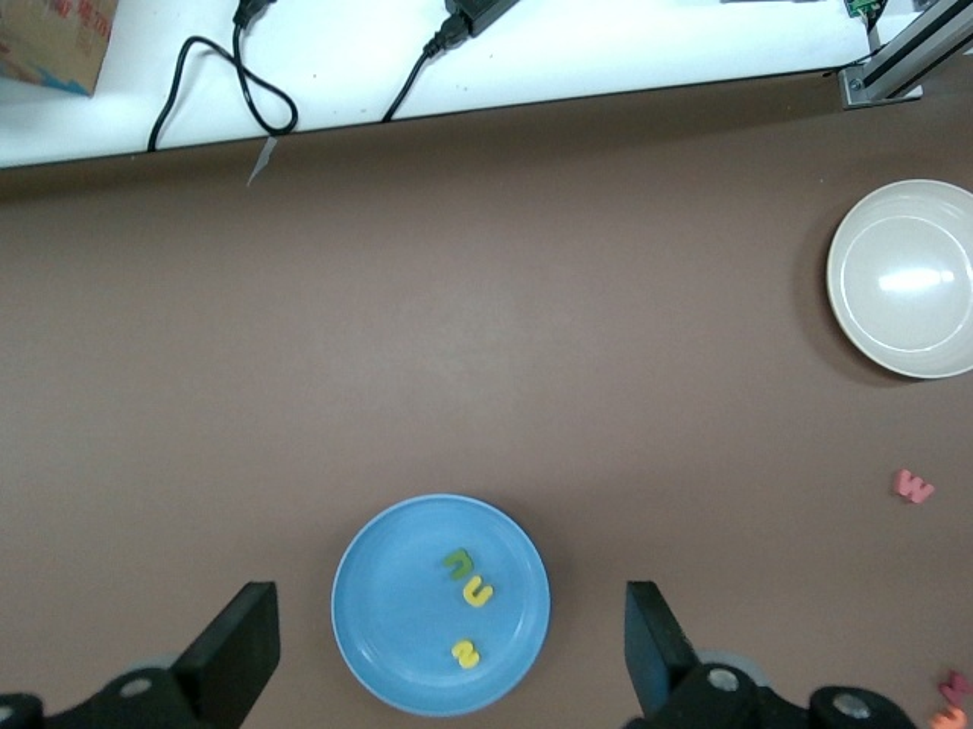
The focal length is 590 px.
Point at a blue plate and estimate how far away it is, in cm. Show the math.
Location: (400, 608)
Edge pixels: (332, 605), (549, 605)
Size in the image = 549 - 332 = 217 px
True size ≈ 19.9 cm
Depth = focal length × true size / size in the image = 590 × 19.9 / 217 = 54.1 cm
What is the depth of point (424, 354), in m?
0.571
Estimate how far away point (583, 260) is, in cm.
58.4
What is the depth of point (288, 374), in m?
0.565
